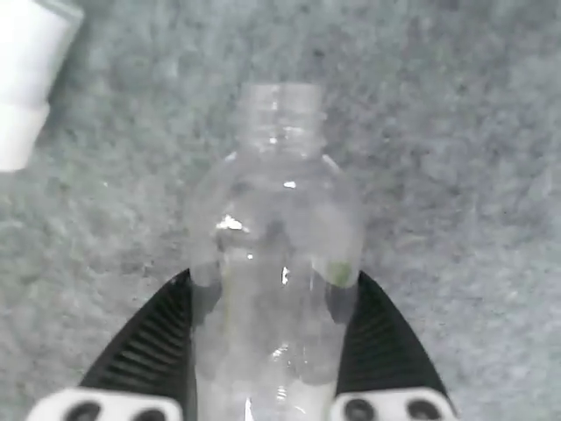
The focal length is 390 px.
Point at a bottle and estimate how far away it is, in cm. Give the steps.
Position in the image: (275, 228)
Endpoints: (190, 252), (360, 252)
Size in the image = 360 − 190 = 170 px
Physical size ≈ 5.1 cm
Distance = focal length × physical size ÷ size in the image = 390 × 5.1 ÷ 170 = 11.7 cm
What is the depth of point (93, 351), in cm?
13.9
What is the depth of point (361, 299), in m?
0.112
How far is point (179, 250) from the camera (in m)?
0.125
